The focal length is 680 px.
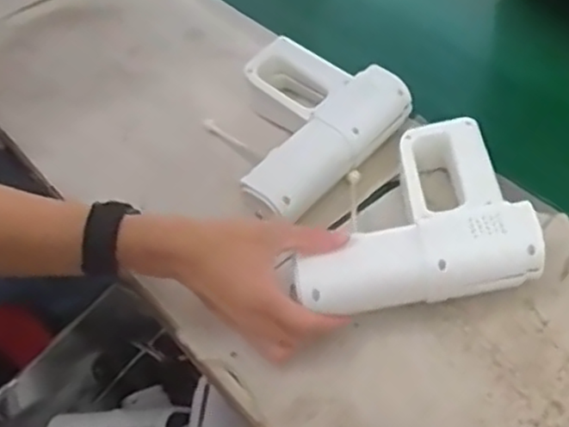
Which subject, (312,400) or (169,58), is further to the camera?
(169,58)

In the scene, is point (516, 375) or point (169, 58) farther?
point (169, 58)

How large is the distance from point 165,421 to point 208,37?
1.690ft

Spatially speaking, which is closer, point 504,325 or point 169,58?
point 504,325

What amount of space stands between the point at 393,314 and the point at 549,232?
169mm

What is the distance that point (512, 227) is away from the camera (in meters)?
0.552

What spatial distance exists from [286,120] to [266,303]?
0.312 meters

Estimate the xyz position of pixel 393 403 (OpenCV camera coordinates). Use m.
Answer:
(0.087, 0.148, 0.538)

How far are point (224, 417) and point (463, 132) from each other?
0.528m

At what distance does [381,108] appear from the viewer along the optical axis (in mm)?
699

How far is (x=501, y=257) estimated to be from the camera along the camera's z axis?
549 millimetres

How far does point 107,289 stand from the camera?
3.529 feet

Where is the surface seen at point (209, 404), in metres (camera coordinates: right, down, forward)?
(-0.095, 0.251, 0.943)

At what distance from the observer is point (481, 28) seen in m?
1.109

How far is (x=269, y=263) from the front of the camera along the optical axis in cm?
55.5

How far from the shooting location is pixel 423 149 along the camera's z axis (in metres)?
0.669

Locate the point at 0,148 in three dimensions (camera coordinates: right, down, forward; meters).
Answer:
(-0.459, -0.110, 1.175)

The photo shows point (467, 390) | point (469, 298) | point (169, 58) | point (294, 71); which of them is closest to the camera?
point (467, 390)

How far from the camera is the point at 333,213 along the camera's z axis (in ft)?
2.245

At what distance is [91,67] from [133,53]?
5.6 centimetres

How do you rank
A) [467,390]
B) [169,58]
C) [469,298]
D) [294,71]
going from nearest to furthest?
[467,390]
[469,298]
[294,71]
[169,58]

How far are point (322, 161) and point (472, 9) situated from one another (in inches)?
23.30

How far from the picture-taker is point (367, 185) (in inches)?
27.80
